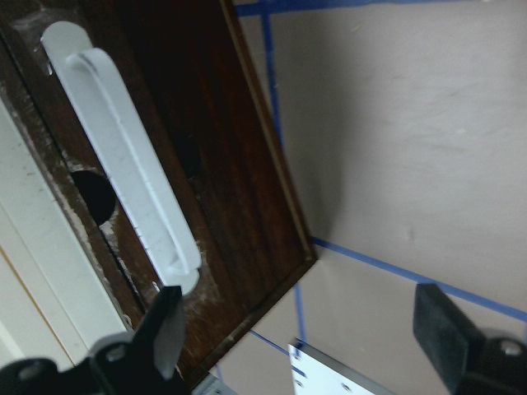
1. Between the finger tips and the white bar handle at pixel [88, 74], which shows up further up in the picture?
The white bar handle at pixel [88, 74]
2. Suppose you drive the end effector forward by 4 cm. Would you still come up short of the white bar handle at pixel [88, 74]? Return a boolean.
True
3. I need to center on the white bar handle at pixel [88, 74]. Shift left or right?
Left
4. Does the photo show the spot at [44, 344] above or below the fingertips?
Below
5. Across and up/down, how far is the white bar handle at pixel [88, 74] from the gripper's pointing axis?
Left: 12.2 cm and up: 9.5 cm
